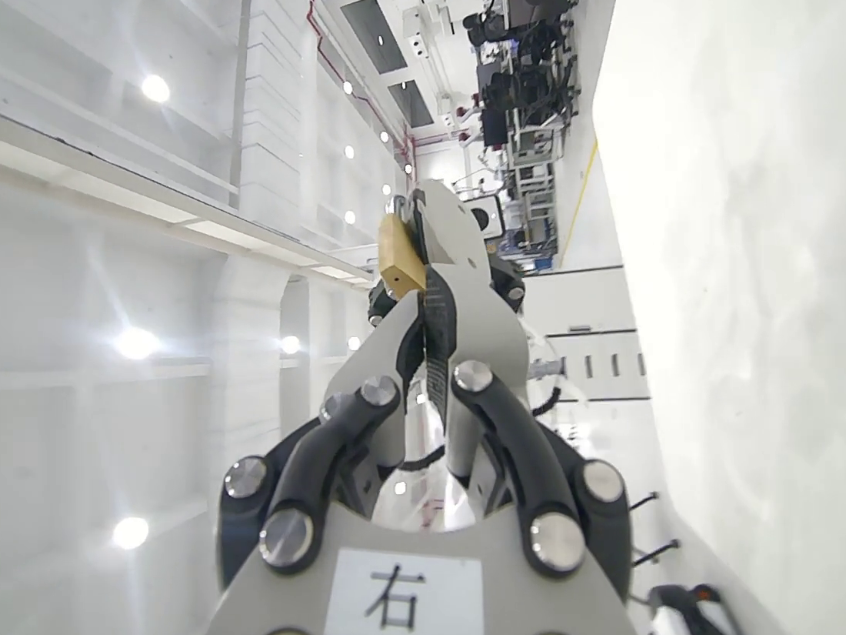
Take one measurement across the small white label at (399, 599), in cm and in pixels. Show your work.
Actual size ≈ 2.5 cm
Edge pixels: (330, 594), (482, 607)
Apparent size = √((482 − 330)² + (607 − 594)²) = 153 px
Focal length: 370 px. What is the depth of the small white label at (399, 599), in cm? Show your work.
Depth = focal length × actual size ÷ apparent size = 370 × 2.5 ÷ 153 = 6.0 cm
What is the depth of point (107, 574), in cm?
269.7
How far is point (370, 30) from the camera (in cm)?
640.6
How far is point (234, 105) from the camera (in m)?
4.499
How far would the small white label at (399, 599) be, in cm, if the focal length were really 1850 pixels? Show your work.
Depth = focal length × actual size ÷ apparent size = 1850 × 2.5 ÷ 153 = 30.2 cm
